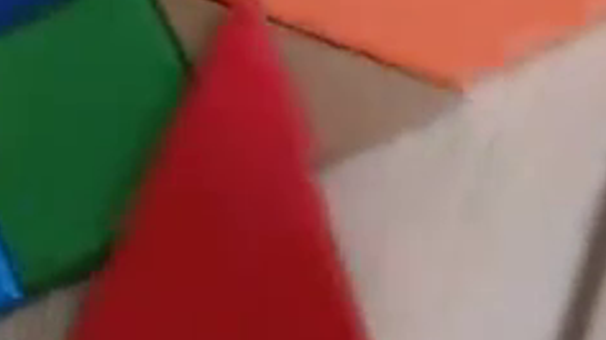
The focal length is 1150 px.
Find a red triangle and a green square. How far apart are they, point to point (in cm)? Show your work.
Red triangle: pixel (218, 300), depth ≈ 16.0 cm
Green square: pixel (60, 108), depth ≈ 16.3 cm
Gap in the image plane ≈ 3.5 cm
Depth gap = 16.3 - 16.0 = 0.3 cm
Total distance = √(gap in the image plane² + depth gap²) = √(3.5² + 0.3²) = 3.5 cm
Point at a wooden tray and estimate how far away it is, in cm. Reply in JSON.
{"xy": [520, 292], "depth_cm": 16.6}
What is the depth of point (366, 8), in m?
0.160
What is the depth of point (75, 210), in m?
0.163
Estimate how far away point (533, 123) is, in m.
0.166
